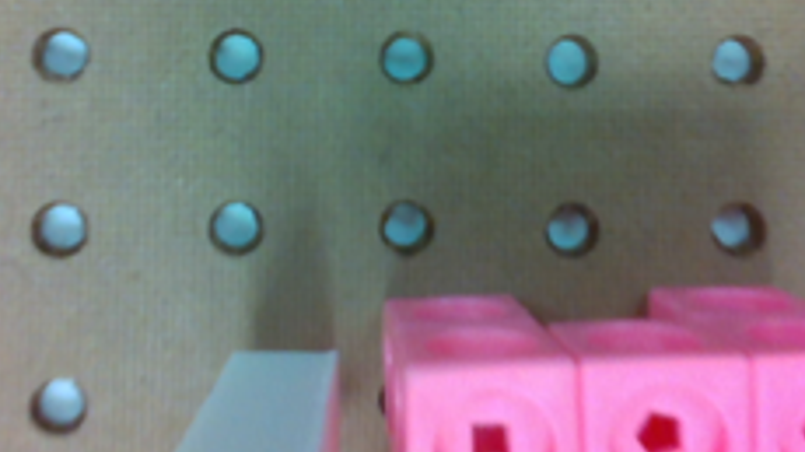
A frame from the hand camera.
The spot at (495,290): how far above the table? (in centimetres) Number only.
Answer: 0.0
